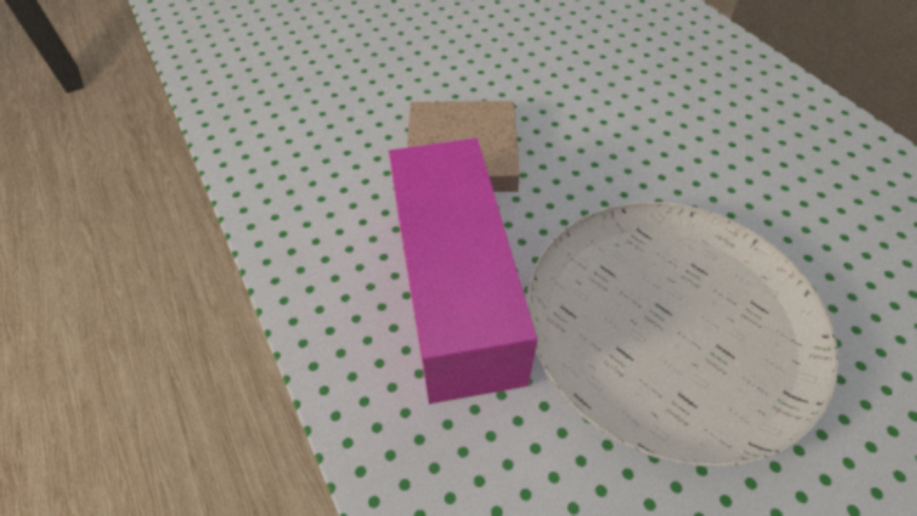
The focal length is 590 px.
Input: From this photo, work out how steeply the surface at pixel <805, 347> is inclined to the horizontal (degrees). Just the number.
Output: 30
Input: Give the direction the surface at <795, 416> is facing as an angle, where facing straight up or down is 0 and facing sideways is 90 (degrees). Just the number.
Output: 36
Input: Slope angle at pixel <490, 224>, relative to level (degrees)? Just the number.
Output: 0
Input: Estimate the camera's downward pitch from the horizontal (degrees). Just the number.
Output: 54
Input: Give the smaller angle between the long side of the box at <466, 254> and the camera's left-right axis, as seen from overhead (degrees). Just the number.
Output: 79
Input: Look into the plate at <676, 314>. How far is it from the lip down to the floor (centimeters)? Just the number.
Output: 1.7
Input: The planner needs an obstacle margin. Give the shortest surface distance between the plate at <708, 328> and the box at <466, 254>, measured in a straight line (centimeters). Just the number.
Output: 0.7
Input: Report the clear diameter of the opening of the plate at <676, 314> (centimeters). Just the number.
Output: 22.0
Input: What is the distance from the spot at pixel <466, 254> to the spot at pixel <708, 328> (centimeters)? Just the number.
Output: 19.8
